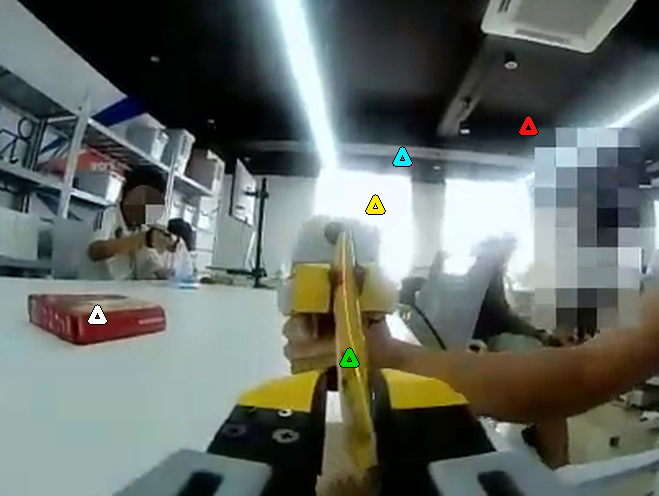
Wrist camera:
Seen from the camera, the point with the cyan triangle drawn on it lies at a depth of 4.75 m.
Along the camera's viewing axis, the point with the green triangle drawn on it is 0.13 m out.
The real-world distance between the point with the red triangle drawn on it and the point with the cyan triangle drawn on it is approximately 1.88 m.
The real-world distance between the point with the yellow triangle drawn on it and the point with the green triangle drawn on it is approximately 5.14 m.
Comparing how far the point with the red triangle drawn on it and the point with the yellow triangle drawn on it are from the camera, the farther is the point with the yellow triangle drawn on it.
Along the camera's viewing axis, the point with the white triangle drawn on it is 0.44 m out.
